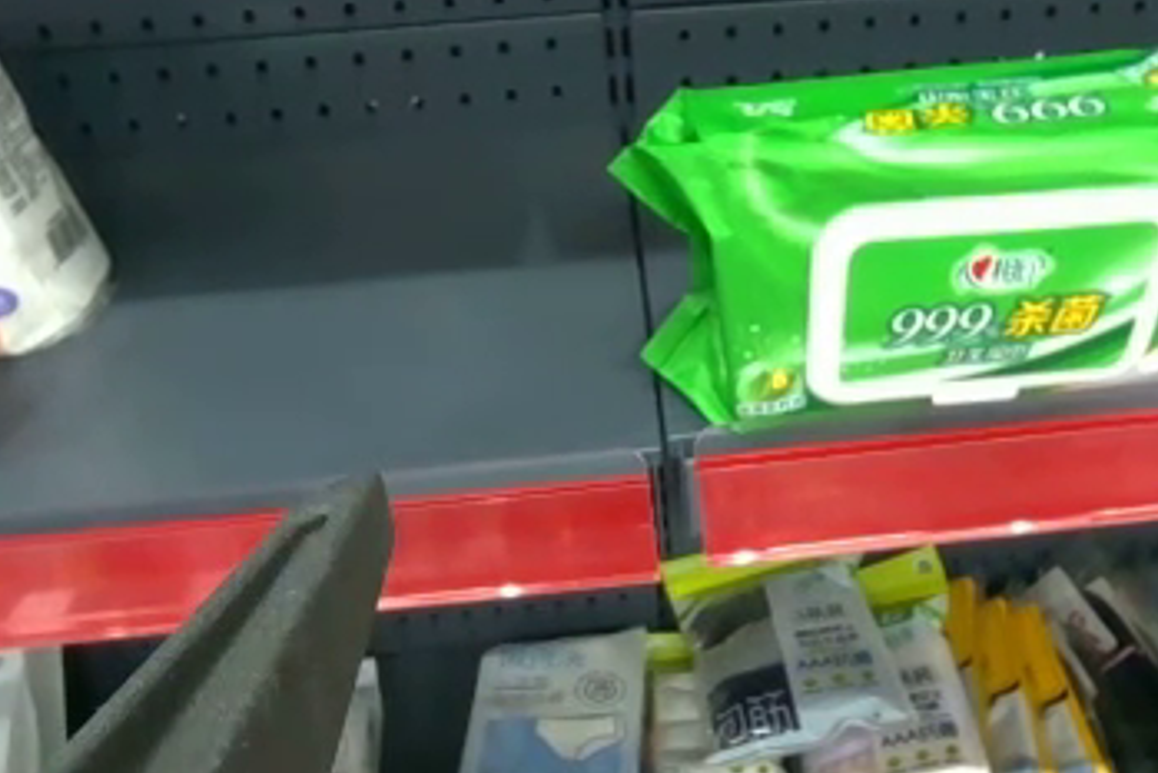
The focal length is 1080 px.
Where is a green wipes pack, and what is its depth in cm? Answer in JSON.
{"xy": [973, 230], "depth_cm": 32.3}
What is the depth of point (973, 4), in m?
0.574
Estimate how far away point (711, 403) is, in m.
0.385
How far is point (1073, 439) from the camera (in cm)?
38.7
